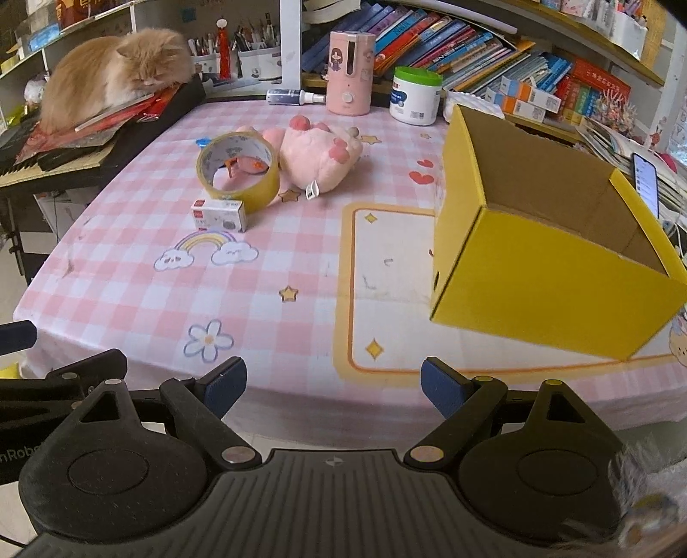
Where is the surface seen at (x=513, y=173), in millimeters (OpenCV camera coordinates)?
(228, -141, 338)

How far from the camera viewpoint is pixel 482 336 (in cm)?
25.0

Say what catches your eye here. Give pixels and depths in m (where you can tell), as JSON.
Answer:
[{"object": "phone", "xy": [645, 180]}, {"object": "pink plush toy", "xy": [322, 157], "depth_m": 0.315}, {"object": "small white box", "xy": [219, 215], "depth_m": 0.302}, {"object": "yellow tape roll", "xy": [238, 170], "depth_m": 0.392}]

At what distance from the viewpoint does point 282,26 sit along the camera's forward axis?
18.66 inches

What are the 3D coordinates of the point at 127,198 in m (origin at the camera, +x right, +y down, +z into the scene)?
(-0.276, -0.118, 0.362)

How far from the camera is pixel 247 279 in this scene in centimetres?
27.9

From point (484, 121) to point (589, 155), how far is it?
0.509 feet

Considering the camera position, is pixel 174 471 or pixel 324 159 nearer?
pixel 174 471

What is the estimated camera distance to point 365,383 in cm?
22.3

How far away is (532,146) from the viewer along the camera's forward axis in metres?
0.306

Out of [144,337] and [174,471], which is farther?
[144,337]

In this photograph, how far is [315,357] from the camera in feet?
0.768

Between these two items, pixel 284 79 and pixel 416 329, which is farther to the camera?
pixel 284 79

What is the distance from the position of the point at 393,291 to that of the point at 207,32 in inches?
37.44

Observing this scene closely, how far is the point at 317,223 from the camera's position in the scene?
331mm

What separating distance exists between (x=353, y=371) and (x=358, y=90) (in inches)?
19.79

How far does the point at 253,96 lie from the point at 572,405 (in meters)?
0.778

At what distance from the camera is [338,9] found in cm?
47.2
